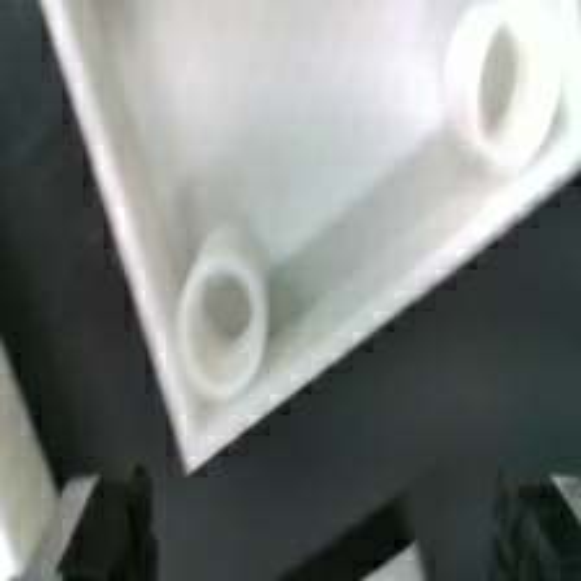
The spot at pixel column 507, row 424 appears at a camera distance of 7.8 inches.
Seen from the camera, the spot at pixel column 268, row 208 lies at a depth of 6.9 inches.
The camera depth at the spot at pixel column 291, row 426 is 7.6 inches.
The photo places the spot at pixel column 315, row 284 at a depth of 7.1 inches.
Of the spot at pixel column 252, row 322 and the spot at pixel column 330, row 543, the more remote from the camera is the spot at pixel column 330, row 543.
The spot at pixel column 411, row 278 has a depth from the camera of 5.9 inches.
